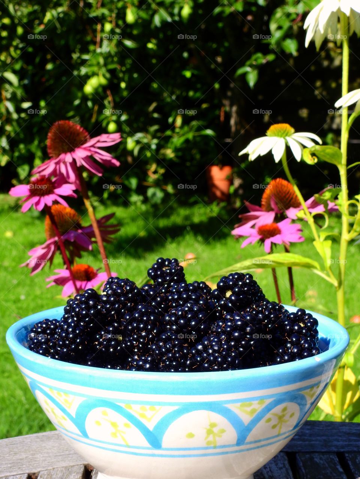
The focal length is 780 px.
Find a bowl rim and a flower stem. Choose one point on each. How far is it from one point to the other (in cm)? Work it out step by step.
Bowl rim: at (176, 376), depth ≈ 32.5 cm
Flower stem: at (344, 214), depth ≈ 49.0 cm
Difference in the image plane ≈ 12.8 cm
Depth difference = 49.0 - 32.5 = 16.5 cm
Total distance = sqrt(difference in the image plane^2 + depth difference^2) = sqrt(12.8^2 + 16.5^2) = 20.9 cm
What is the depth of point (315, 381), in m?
0.346
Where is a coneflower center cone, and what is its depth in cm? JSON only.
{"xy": [65, 138], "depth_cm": 61.6}
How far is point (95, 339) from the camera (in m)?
0.373
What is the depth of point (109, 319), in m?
0.384
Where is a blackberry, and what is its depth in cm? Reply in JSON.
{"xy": [298, 337], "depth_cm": 36.7}
